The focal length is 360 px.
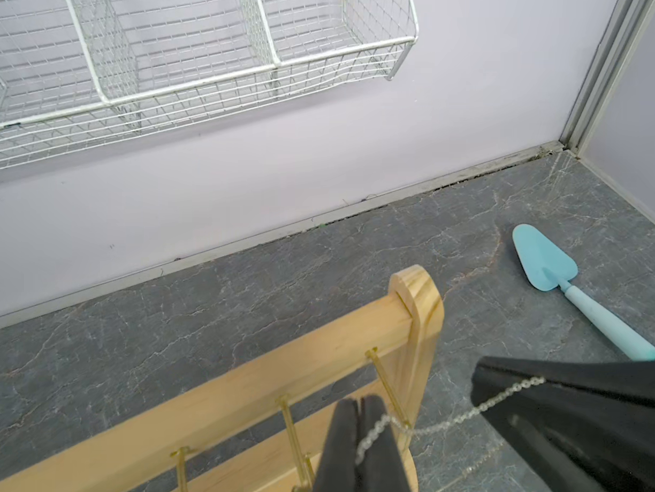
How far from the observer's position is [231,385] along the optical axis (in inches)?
5.83

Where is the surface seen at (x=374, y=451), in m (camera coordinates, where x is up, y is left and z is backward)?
(-0.039, -0.010, -0.077)

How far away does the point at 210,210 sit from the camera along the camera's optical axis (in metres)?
0.526

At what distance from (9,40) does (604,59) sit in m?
0.767

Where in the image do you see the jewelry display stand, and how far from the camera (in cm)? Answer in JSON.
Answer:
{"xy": [415, 320], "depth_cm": 15.3}

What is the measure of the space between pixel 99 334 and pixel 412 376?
445 mm

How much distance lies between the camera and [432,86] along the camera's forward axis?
0.494 m

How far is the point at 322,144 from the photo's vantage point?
1.661ft

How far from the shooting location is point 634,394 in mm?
92

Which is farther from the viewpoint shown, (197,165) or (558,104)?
(558,104)

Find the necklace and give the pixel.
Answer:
[475, 412]

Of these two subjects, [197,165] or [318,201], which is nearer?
[197,165]

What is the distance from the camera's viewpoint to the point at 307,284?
497mm

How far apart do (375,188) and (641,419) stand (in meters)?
0.529

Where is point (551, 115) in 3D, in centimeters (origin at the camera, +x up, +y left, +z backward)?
(22.0, -40.4, -60.7)

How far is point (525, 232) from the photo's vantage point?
0.487 metres

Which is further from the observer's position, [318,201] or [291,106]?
[318,201]

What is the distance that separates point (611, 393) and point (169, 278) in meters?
0.519

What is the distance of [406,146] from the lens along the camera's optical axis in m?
0.555
